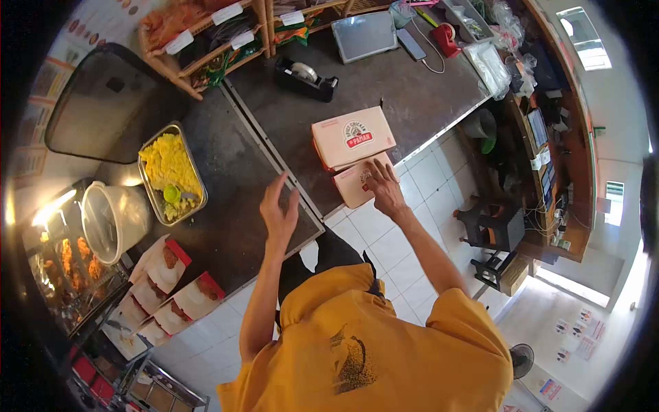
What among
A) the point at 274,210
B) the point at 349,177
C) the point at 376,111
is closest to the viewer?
the point at 274,210

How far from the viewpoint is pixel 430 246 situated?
18.61 inches

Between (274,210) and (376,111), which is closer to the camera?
(274,210)

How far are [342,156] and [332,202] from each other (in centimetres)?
22.4

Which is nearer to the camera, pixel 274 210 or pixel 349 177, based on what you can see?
pixel 274 210

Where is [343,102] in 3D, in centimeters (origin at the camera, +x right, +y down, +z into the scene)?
(2.6, -33.1, 63.3)

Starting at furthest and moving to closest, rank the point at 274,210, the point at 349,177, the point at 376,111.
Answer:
the point at 349,177, the point at 376,111, the point at 274,210

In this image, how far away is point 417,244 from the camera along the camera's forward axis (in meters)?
0.491

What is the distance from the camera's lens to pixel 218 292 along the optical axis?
608 millimetres

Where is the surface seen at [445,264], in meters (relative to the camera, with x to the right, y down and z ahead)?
(0.262, 0.142, 0.440)

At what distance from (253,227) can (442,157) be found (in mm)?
1650

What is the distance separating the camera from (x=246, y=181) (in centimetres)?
60.4

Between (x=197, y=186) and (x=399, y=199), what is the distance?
583mm

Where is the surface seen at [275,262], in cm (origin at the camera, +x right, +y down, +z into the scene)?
(-12.6, 12.1, 42.1)

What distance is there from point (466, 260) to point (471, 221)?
1.965 feet

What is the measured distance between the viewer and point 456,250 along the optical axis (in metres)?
1.896

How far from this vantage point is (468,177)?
1.636m

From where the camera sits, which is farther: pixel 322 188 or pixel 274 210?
pixel 322 188

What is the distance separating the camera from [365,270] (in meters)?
0.574

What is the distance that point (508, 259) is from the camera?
4.955ft

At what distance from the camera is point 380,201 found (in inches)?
22.37

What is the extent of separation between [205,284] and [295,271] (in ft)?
1.791

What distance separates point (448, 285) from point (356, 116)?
44.9 cm
